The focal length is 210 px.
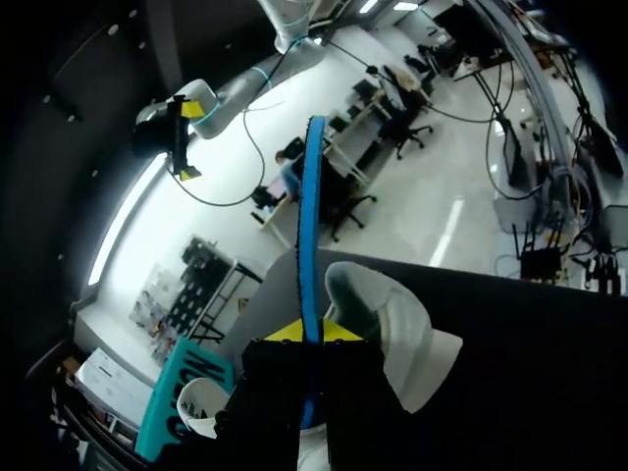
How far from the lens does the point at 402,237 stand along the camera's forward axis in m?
1.495

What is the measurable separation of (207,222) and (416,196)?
2.604 m

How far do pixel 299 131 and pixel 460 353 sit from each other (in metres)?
3.481

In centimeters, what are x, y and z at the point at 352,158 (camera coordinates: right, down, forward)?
(66.5, -143.7, 338.2)

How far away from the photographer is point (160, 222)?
2.400 meters

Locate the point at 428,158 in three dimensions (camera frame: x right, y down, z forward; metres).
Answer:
(1.222, -0.885, 1.864)

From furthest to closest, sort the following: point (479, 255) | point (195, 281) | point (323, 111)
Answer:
1. point (323, 111)
2. point (195, 281)
3. point (479, 255)

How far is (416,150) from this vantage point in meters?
2.193

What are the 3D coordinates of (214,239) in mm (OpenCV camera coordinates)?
(-1406, -12, 2673)

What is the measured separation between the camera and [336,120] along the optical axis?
2963 millimetres

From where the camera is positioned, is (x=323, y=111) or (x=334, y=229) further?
(x=323, y=111)

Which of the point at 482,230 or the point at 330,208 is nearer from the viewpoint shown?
the point at 482,230

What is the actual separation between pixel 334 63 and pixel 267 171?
3007mm

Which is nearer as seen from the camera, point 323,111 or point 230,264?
point 230,264

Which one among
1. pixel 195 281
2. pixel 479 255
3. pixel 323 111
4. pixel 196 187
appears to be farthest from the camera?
pixel 323 111

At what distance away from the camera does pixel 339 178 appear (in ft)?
7.110

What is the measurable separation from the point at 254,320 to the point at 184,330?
249.3 cm

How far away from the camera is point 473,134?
1.397 m

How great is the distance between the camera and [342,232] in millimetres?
2395

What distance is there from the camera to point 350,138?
3340 millimetres

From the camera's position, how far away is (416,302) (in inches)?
5.04

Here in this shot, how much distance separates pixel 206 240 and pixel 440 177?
2.902 m

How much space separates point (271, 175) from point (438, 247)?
97.93 inches
